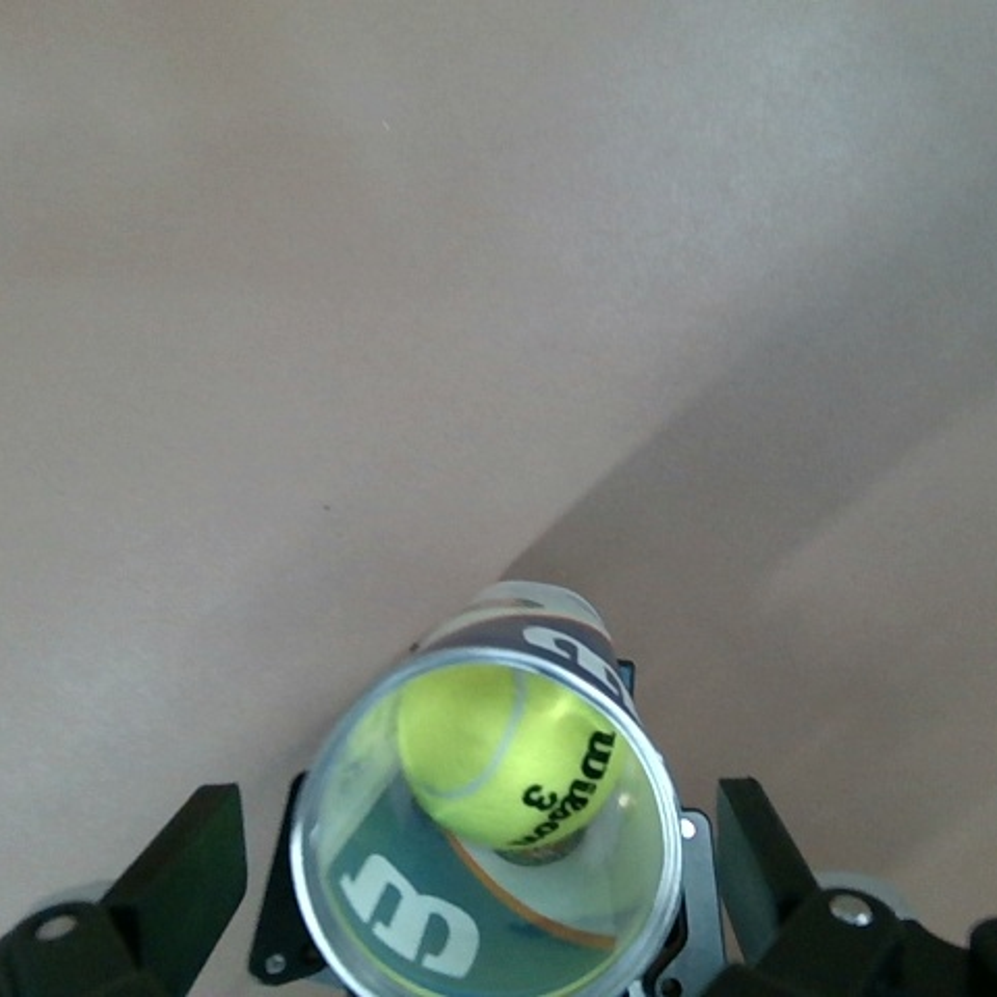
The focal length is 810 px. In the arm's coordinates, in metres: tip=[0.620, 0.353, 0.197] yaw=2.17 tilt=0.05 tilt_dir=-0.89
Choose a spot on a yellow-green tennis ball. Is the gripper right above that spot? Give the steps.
Yellow-green tennis ball: at (514, 763)
Where the gripper would land: (490, 755)
Error right in the image: about 0.005 m
Error up in the image: about -0.002 m
Image right, in the arm's axes = (cos(yaw), sin(yaw)) = (cos(2.17), sin(2.17)) = (-0.564, 0.826)
Image up, in the arm's axes = (-sin(yaw), cos(yaw)) = (-0.826, -0.564)
Move = error right * image right + error up * image up = 0.005 * (-0.564, 0.826) + (-0.002) * (-0.826, -0.564) = (-0.001, 0.005) m
New position = tip + move = (0.620, 0.353) + (-0.001, 0.005) = (0.619, 0.358) m
Distance to move = sqrt((-0.001)^2 + 0.005^2) = 0.005 m
Lined up (within 0.02 m)? 0.005 < 0.02, so yes
